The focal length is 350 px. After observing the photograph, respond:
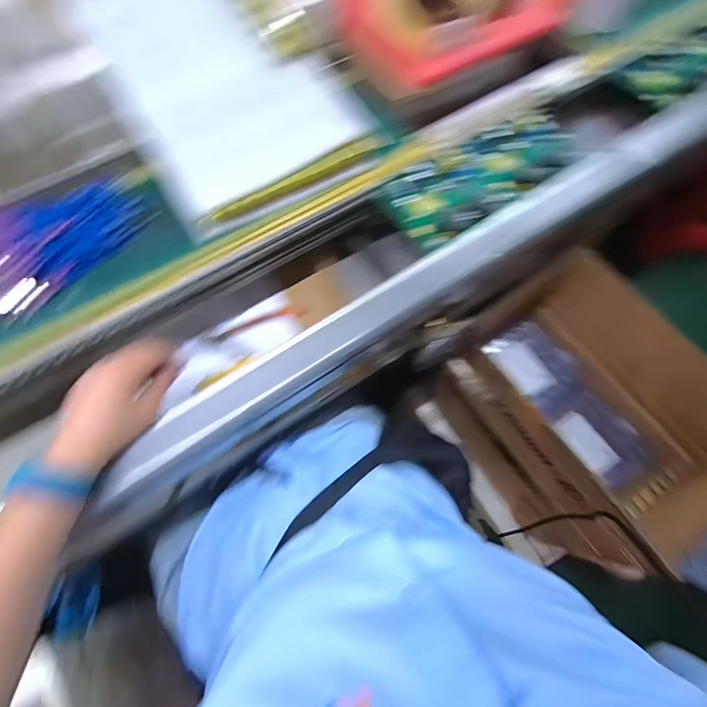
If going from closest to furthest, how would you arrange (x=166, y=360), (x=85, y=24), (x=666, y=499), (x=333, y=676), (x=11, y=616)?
(x=333, y=676), (x=11, y=616), (x=166, y=360), (x=85, y=24), (x=666, y=499)

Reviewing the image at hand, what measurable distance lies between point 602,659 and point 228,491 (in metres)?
0.413

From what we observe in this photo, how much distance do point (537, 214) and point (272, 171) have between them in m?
0.390

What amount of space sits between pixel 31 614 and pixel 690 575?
99.0 centimetres

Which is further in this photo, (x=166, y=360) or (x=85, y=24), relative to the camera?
(x=85, y=24)

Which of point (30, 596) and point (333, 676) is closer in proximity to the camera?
point (333, 676)

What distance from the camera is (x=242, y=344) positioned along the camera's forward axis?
0.483 metres

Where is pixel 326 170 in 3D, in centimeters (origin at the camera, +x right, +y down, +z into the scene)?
(-3.4, -22.7, 42.9)

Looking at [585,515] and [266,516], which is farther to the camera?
[585,515]

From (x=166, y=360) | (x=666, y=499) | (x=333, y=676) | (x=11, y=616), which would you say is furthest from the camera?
(x=666, y=499)

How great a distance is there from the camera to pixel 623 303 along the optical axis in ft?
1.916

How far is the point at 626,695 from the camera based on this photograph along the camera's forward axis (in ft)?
0.553

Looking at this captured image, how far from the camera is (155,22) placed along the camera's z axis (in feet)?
1.404

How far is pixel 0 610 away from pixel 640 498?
81.6cm

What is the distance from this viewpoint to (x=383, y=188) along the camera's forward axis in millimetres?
445

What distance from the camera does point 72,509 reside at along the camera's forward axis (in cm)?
27.6

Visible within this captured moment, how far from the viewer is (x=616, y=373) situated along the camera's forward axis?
649mm

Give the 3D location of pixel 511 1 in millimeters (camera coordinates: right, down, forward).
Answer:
(258, -576, 568)

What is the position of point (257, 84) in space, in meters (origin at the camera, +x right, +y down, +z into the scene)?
(-0.134, -0.374, 0.481)

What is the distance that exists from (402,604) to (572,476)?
381 mm

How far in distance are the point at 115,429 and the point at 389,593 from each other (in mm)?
262

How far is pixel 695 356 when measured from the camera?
51.5 centimetres

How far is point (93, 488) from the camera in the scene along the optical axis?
291mm
